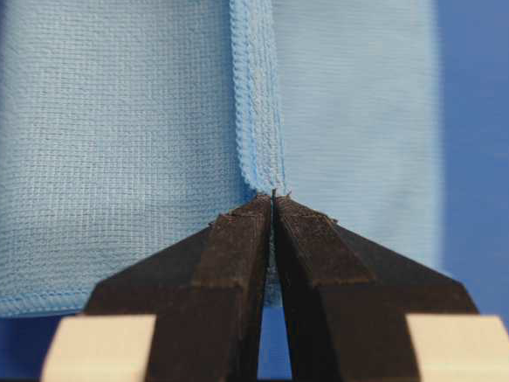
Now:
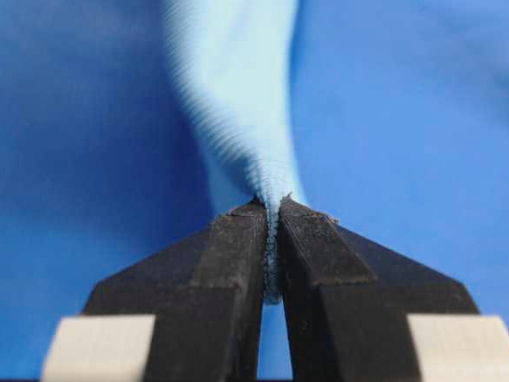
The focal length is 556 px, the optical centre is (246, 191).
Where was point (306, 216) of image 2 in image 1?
on the gripper
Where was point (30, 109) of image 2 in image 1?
out of view
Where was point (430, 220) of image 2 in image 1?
[492, 148]
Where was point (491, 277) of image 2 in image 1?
out of view
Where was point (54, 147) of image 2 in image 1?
out of view
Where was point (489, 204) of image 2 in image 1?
out of view
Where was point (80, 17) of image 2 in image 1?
out of view
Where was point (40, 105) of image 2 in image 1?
out of view
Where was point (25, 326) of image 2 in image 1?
out of view
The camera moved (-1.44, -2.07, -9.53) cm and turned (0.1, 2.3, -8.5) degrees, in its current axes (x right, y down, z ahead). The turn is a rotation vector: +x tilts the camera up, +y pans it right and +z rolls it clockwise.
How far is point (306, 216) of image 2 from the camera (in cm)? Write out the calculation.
In image 1: it moves with the camera, so can't triangulate
Depth by eye ≈ 13.0 cm
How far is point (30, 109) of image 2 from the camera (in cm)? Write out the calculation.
In image 1: out of view, so can't triangulate
Depth by eye ≈ 29.4 cm
